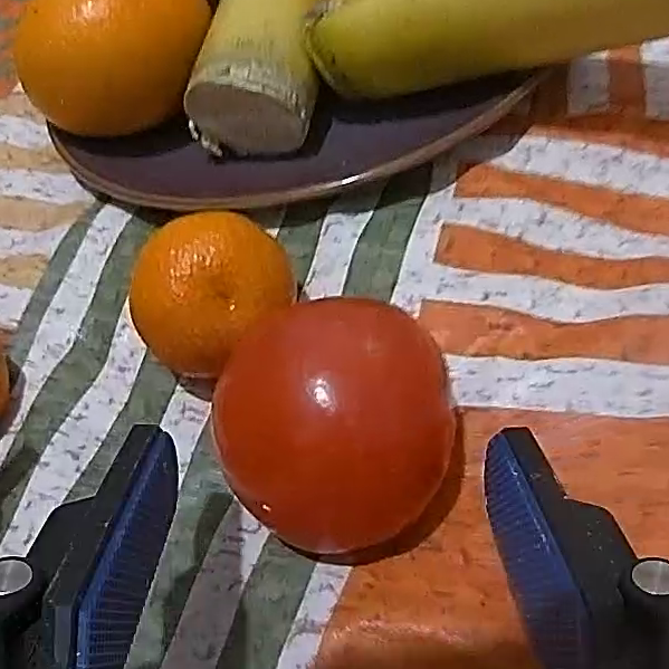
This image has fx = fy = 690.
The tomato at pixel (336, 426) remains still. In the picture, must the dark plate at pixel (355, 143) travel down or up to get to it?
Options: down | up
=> down
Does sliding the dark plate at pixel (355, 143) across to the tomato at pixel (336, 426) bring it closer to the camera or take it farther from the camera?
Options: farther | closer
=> closer
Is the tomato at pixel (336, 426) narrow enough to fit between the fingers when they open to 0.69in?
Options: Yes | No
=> No
